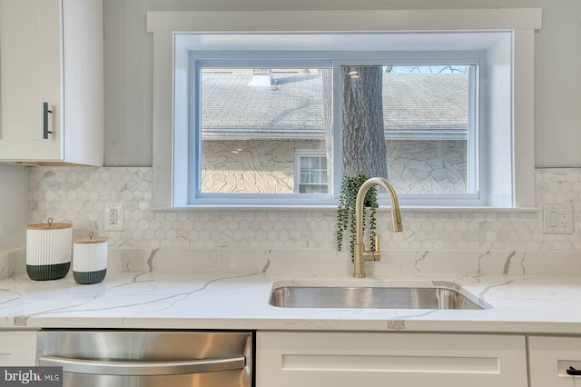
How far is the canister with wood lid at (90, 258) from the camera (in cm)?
123.0
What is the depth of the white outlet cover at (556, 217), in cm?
140.9
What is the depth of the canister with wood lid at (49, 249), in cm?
127.8
